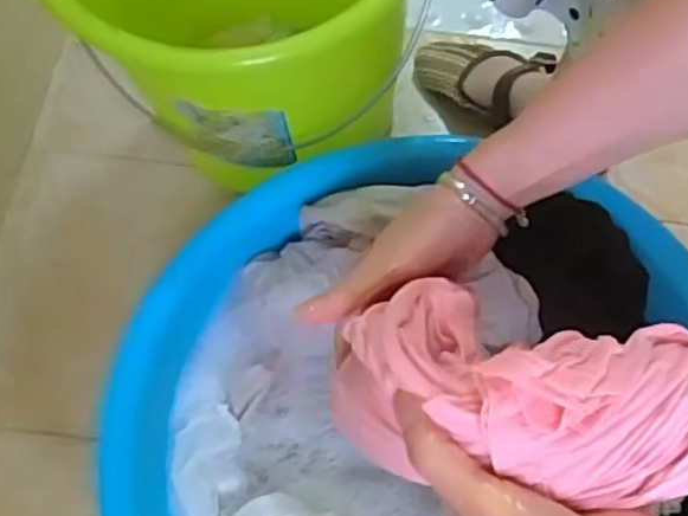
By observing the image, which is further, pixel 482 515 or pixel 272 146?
pixel 272 146

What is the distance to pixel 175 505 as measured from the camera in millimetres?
610

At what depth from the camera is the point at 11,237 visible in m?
0.811

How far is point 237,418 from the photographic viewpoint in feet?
2.117

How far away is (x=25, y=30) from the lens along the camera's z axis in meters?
0.822

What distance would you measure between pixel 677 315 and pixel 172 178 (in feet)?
1.766

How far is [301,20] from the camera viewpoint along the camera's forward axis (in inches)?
32.86

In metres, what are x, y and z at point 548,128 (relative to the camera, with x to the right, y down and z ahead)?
(0.108, -0.069, 0.398)

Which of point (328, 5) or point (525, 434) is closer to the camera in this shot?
point (525, 434)

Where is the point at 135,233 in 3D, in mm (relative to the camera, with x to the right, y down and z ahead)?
(-222, -26, 843)

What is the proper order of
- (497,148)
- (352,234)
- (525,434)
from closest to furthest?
1. (525,434)
2. (497,148)
3. (352,234)

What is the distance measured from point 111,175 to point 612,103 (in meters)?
0.598

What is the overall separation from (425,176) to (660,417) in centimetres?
37.5

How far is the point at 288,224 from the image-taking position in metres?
0.656

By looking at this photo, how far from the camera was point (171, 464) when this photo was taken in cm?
62.4

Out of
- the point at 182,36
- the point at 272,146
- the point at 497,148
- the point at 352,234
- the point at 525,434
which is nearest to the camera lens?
the point at 525,434

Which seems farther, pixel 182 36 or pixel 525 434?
pixel 182 36

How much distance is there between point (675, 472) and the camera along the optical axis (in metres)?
0.304

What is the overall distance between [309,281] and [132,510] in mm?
225

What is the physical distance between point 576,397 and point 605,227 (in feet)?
1.150

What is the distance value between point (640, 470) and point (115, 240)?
2.138 ft

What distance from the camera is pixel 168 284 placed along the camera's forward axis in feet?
2.131

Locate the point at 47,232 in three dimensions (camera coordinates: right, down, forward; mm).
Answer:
(-305, -26, 821)
